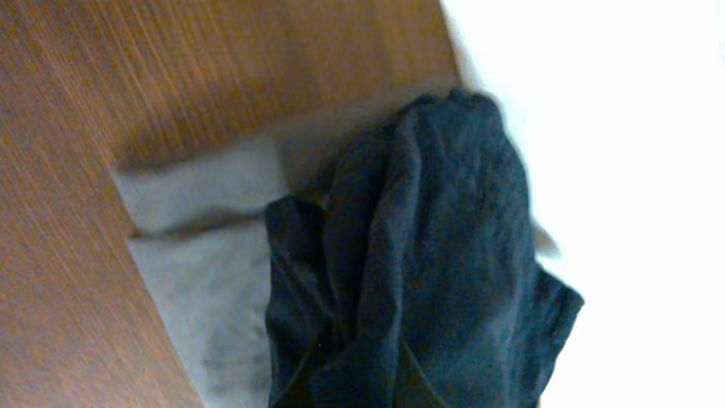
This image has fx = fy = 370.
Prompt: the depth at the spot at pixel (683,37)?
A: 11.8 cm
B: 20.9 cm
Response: B

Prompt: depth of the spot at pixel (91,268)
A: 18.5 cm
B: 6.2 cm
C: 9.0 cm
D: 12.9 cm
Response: A

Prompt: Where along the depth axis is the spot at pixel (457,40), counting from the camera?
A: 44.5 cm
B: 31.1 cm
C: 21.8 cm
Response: B

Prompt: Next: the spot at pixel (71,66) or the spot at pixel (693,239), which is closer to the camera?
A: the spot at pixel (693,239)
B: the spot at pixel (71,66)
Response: B

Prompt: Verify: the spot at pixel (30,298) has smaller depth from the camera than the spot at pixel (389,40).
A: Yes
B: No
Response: A

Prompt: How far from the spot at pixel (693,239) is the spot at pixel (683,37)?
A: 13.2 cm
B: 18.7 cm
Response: A

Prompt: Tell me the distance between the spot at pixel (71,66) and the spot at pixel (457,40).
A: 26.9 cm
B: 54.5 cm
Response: A

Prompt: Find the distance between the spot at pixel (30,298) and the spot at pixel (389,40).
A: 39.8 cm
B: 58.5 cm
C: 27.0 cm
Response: C

